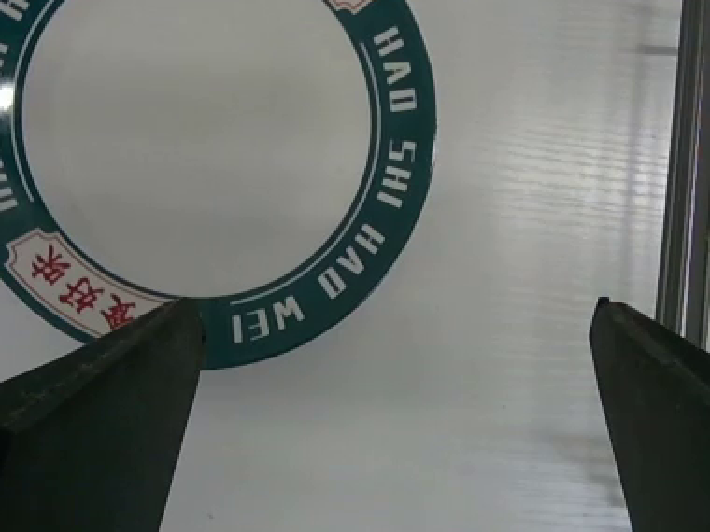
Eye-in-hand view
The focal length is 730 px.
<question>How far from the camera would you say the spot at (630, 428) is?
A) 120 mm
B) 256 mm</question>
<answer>A)</answer>
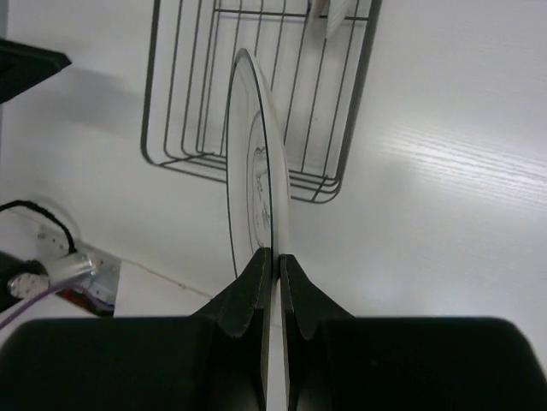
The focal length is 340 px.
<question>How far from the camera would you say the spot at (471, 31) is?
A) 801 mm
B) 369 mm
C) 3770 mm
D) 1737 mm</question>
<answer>B)</answer>
